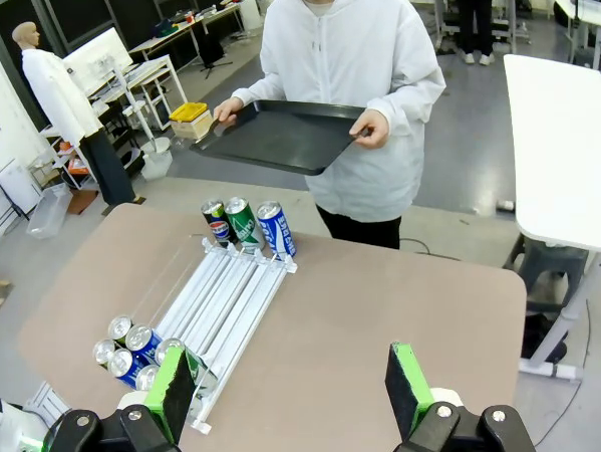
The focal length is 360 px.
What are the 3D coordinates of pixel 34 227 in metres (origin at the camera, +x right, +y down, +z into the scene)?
(-2.401, -0.008, 2.695)

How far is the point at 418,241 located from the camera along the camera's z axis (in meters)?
1.84

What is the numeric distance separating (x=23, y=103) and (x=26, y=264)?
6.220 ft

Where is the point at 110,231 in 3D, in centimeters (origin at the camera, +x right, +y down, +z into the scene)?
(-58.7, 1.3, 103.2)

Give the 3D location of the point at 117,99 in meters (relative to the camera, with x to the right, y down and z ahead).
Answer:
(-1.630, -1.141, 2.870)

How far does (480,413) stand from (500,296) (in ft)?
0.73

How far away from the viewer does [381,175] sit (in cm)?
86.8

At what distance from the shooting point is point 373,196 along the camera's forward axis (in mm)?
929

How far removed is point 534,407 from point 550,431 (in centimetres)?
13.1

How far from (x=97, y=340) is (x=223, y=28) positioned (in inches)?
224.00

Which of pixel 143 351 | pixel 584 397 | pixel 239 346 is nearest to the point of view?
pixel 143 351

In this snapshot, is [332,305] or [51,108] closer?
[332,305]

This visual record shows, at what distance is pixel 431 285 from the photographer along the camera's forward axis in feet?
2.13

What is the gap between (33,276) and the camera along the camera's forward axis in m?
2.41

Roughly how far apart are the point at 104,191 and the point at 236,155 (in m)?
2.09

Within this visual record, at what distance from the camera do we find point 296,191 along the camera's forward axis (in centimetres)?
232.8

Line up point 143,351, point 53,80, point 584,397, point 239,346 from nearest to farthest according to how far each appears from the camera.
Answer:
point 143,351 < point 239,346 < point 584,397 < point 53,80

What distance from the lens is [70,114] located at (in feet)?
6.16

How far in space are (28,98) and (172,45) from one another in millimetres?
2184

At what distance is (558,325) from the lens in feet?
3.19

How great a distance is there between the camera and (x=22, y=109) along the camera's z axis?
304.2 cm

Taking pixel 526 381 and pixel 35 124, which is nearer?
pixel 526 381
